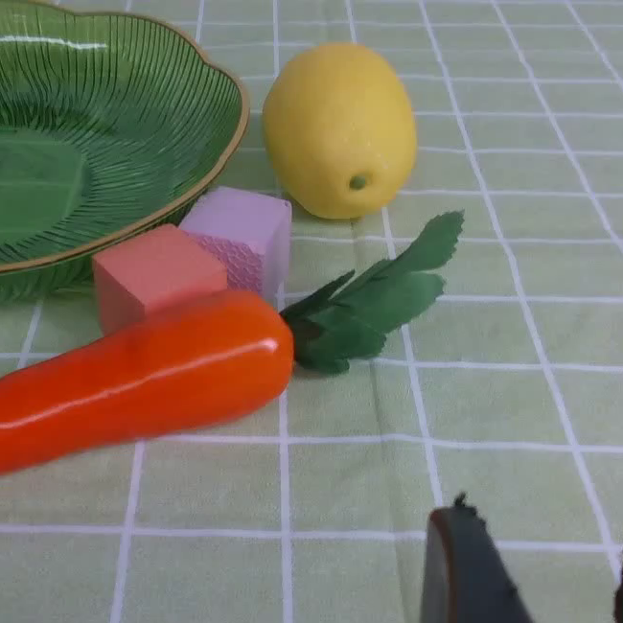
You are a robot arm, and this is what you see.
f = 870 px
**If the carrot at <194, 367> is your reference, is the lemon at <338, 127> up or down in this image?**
up

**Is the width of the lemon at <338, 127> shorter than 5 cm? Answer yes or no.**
No.

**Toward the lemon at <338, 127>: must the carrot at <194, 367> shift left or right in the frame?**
right

